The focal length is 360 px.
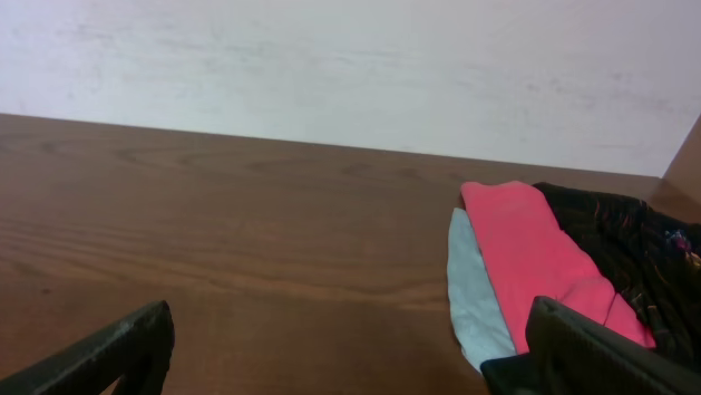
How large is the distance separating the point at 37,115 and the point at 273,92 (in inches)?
16.21

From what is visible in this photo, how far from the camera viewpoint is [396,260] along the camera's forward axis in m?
0.378

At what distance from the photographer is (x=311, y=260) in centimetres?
36.5

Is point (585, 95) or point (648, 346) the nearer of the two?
point (648, 346)

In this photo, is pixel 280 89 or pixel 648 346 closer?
pixel 648 346

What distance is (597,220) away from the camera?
17.92 inches

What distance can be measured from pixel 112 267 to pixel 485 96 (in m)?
0.545

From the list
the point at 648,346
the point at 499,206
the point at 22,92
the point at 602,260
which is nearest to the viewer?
the point at 648,346

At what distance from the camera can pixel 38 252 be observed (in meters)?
0.335

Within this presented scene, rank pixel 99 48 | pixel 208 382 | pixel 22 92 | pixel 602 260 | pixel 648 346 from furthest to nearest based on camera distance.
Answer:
pixel 22 92 → pixel 99 48 → pixel 602 260 → pixel 648 346 → pixel 208 382

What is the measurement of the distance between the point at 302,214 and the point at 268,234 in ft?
0.182

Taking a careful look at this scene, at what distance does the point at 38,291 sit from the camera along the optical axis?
29.8 cm

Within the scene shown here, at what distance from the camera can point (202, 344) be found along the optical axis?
272 millimetres

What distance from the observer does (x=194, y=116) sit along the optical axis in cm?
59.7

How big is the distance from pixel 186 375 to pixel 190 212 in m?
0.207

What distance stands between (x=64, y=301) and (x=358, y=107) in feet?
1.468

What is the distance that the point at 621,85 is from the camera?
559 millimetres

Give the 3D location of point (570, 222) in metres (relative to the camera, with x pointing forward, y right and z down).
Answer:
(0.433, 0.263, 0.030)

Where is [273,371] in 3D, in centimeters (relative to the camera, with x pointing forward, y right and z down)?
(26.0, -5.6, 12.5)

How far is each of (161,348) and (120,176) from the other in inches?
18.00

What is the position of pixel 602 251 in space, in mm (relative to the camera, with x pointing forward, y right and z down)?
(383, 267, 57)

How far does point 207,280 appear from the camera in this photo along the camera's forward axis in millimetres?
328
